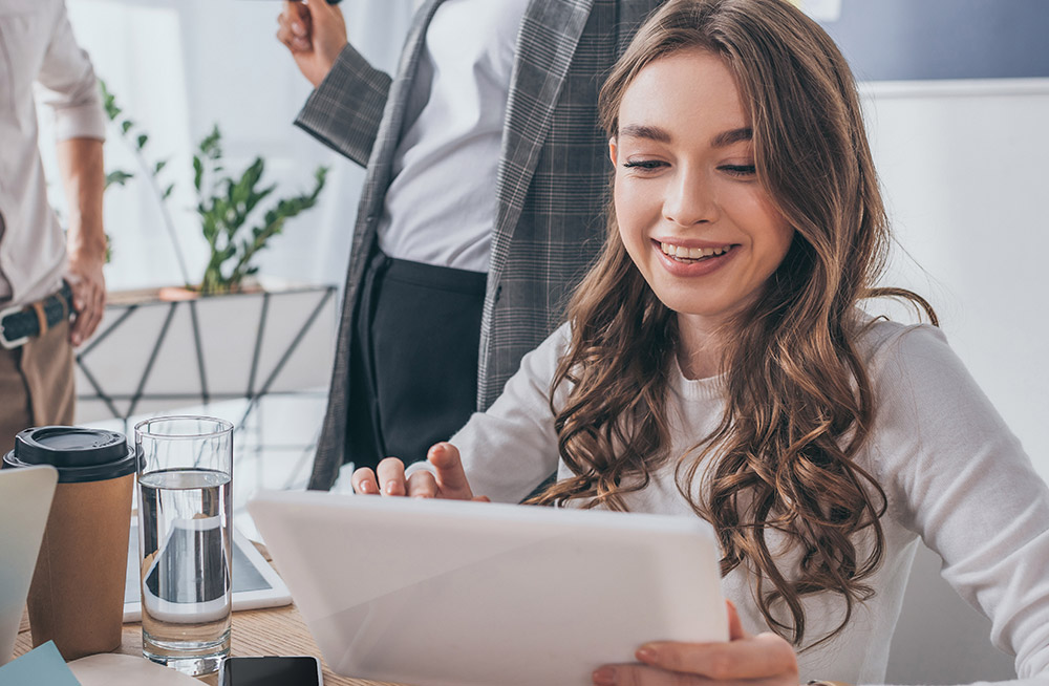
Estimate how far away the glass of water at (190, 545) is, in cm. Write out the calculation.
Edges: (183, 416), (183, 672)
Actual size ≈ 19.6 cm
Size in pixels = 672 - 416 = 256 px
Focal length ≈ 940 px
Depth = focal length · actual size / size in pixels = 940 · 19.6 / 256 = 72.0 cm
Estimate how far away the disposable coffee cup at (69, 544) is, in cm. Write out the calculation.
Edges: (87, 428), (67, 660)
Actual size ≈ 17.8 cm
Size in pixels = √((87 - 67)² + (660 - 428)²) = 233 px
Depth = focal length · actual size / size in pixels = 940 · 17.8 / 233 = 71.8 cm
